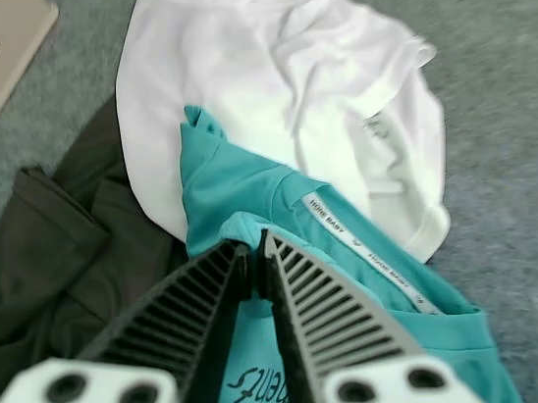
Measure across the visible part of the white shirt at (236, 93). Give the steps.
True size ~ 23.6 cm
Opposite edges: (116, 83), (441, 111)
Size in the image = sqrt((441 - 116)**2 + (111 - 83)**2) = 326 px
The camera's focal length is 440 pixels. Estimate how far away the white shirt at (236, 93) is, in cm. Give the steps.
Distance = focal length * true size / size in the image = 440 * 23.6 / 326 = 31.9 cm
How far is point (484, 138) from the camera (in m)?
0.30
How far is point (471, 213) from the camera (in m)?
0.28
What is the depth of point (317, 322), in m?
0.09
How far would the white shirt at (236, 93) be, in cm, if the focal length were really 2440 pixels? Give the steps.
Distance = focal length * true size / size in the image = 2440 * 23.6 / 326 = 176.6 cm
